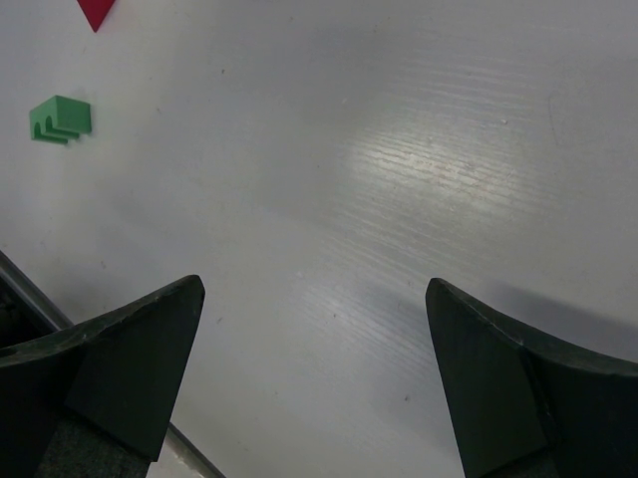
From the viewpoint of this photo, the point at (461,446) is 11.0 cm away.
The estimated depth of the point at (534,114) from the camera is 17.2 cm.
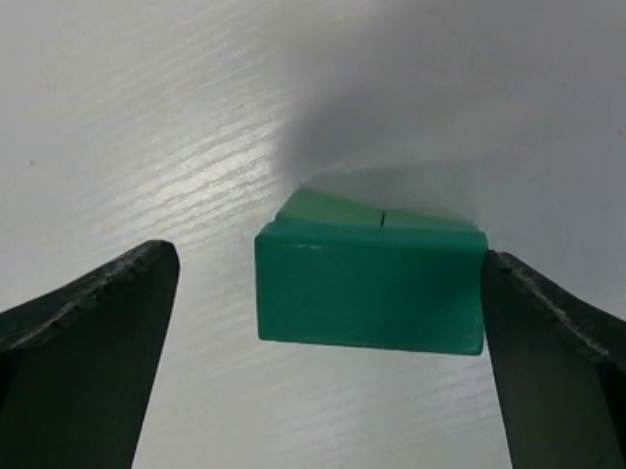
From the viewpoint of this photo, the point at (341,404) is 22.8 cm away.
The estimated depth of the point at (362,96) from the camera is 19.4 cm.
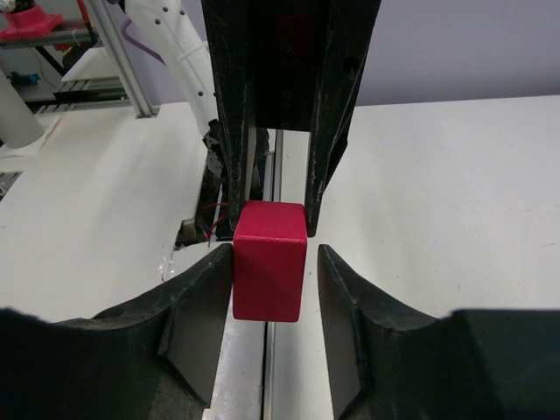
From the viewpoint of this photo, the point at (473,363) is 3.1 cm away.
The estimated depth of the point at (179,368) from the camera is 7.5 cm.
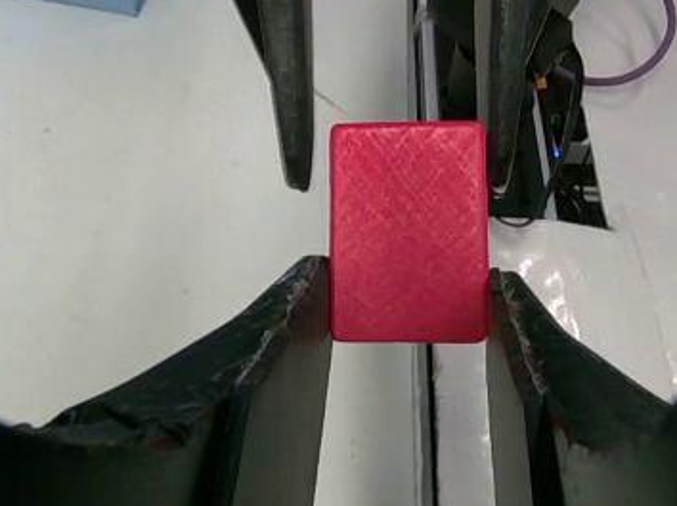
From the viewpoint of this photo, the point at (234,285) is 47.8 cm away.
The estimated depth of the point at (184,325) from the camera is 46.3 cm.
